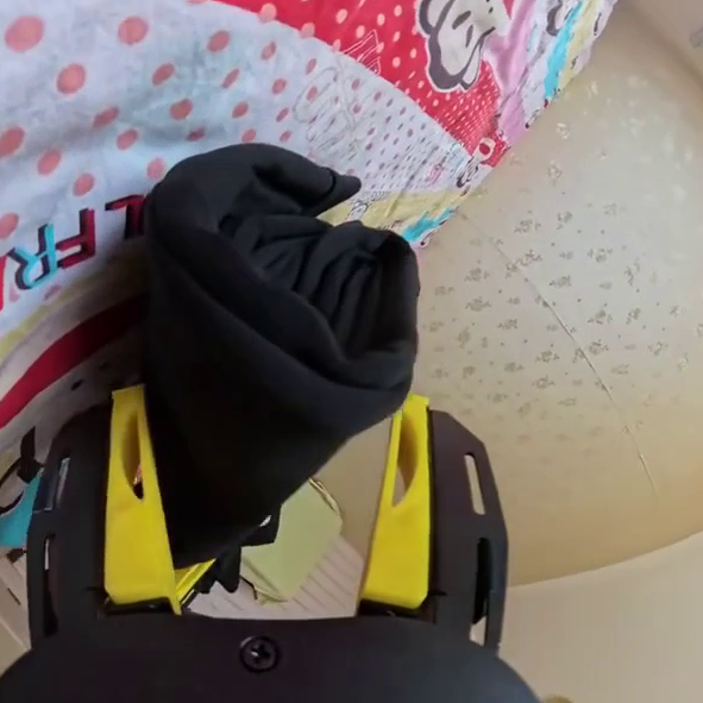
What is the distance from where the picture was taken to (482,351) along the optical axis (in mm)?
1418

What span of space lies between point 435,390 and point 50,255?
1.616 m

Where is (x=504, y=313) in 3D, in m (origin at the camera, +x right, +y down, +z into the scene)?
(0.618, -0.160, 1.305)

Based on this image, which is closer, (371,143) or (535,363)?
(371,143)

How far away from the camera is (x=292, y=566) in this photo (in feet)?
6.626

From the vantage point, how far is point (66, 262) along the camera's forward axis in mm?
81

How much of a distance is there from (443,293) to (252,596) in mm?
2311

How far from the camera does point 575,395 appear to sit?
1.302 meters

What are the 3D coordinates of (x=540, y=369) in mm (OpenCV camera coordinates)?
(804, 54, 1332)

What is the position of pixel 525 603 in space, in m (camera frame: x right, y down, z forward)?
(1.255, 1.563, 1.695)

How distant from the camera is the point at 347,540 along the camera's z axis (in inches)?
101.64

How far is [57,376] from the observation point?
109mm

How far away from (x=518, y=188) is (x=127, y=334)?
50.72 inches

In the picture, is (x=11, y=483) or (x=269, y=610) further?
(x=269, y=610)

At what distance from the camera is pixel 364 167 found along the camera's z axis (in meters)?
0.260

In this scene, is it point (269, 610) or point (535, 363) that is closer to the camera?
point (535, 363)

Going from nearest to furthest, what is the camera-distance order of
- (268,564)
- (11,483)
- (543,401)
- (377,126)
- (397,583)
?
1. (397,583)
2. (11,483)
3. (377,126)
4. (543,401)
5. (268,564)

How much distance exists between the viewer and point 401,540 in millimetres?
70

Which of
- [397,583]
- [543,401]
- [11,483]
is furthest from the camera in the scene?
[543,401]

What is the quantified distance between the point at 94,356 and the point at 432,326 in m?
1.426

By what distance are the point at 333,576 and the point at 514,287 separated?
2432 mm

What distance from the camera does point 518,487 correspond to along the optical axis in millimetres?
1620

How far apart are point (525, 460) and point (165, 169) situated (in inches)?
71.84
